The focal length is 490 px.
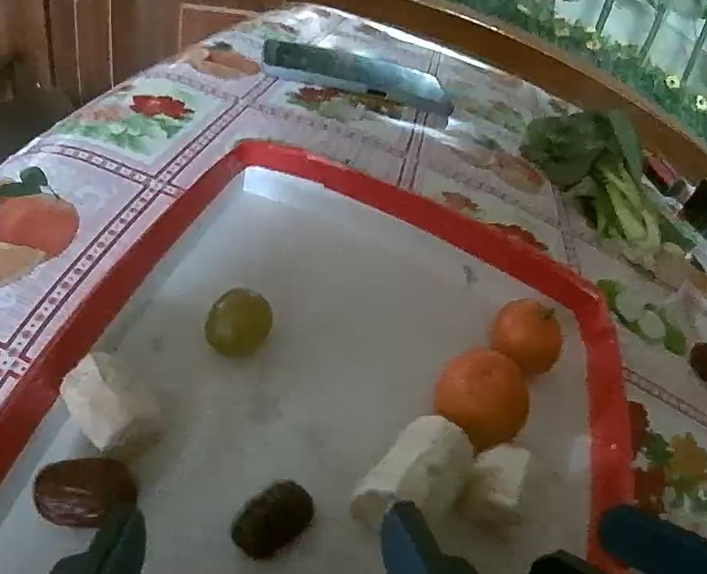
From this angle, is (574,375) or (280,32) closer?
(574,375)

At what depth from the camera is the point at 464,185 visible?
32.2cm

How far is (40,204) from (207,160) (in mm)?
97

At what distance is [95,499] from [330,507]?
0.074 meters

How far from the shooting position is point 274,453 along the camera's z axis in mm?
153

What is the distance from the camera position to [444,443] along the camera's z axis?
14.3cm

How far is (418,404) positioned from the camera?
185 mm

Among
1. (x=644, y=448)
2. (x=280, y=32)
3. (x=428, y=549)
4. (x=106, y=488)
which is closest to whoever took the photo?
(x=428, y=549)

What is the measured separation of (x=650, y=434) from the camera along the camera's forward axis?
0.717 feet

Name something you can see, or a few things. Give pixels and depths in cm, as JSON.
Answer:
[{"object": "red-rimmed tray", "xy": [428, 212], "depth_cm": 23.7}, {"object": "green fruit", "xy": [240, 323], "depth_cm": 16.7}, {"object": "dark flat case", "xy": [349, 73], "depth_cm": 39.2}, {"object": "dark date", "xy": [274, 518], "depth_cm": 12.5}]

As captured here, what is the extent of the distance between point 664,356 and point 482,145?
0.700ft

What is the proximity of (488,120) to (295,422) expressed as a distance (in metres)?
0.369

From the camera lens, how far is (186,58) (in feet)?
1.150

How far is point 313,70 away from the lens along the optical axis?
37.5 centimetres

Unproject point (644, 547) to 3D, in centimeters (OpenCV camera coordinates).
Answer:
(9.8, 7.5, 12.0)

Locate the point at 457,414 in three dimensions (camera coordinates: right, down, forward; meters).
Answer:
(0.037, 0.043, 0.163)

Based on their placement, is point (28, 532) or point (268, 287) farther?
point (268, 287)

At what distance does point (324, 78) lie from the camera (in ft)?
1.226
